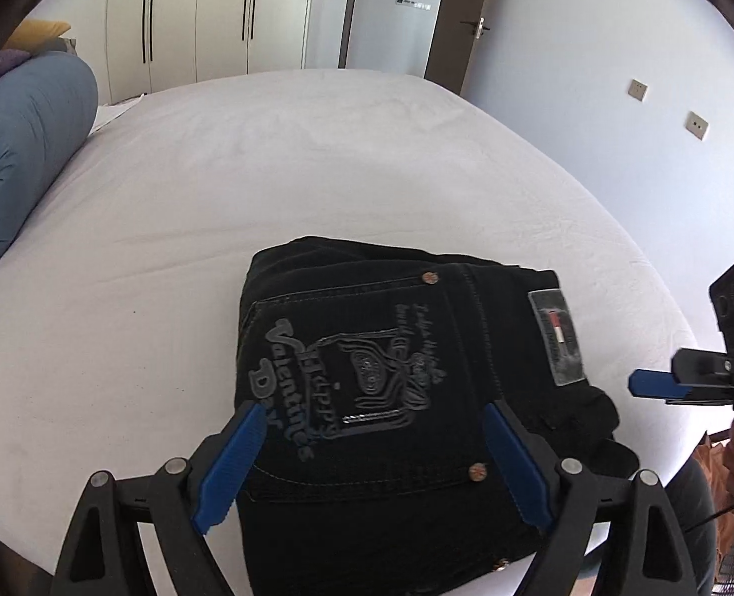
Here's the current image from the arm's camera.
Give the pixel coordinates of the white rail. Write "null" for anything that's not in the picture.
null
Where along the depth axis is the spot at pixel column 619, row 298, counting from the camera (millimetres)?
About 291 mm.
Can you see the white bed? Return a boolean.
True
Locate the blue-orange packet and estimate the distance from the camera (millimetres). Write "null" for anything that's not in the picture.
null
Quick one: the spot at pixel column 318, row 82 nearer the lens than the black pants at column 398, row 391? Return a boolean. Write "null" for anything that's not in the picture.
False
